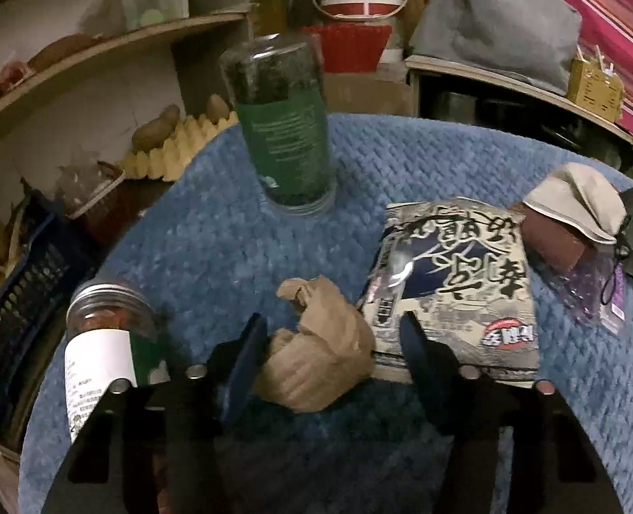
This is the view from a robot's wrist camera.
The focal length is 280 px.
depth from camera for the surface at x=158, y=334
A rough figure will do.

approx. 13 cm

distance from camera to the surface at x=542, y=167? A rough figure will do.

approx. 22 cm

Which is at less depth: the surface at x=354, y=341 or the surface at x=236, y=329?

the surface at x=354, y=341

